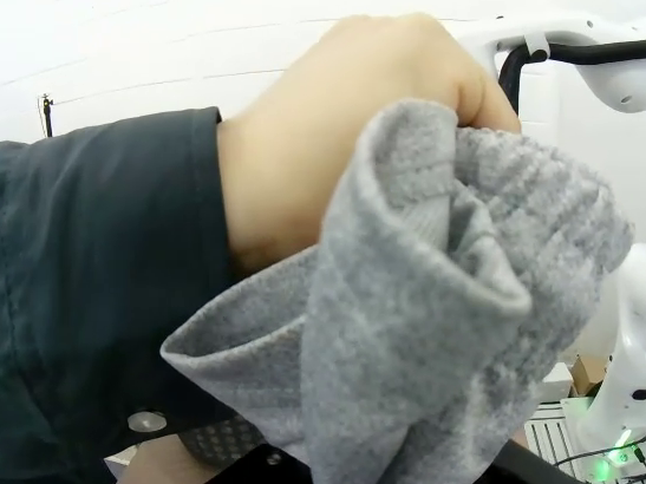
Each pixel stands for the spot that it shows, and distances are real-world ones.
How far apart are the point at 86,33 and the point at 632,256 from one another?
2185 mm

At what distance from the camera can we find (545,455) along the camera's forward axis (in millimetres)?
643

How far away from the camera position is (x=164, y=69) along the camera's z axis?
1.668 m

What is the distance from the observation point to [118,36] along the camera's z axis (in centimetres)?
162.7

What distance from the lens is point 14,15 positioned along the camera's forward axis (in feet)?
5.255

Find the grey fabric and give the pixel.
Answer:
(432, 358)

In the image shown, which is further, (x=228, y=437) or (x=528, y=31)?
(x=228, y=437)

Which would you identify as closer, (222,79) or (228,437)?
(228,437)

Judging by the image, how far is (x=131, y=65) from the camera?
1.676m

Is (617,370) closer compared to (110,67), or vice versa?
(617,370)

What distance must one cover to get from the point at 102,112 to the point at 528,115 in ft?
6.096

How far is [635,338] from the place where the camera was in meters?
0.552

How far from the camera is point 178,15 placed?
157.8 cm

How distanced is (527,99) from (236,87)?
1.156m

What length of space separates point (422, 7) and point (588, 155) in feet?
2.873

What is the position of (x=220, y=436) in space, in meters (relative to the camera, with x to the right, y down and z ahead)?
(-0.131, 0.243, 0.490)

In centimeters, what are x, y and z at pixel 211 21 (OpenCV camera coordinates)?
(-46.4, -91.6, 157.5)

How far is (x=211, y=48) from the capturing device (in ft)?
5.308
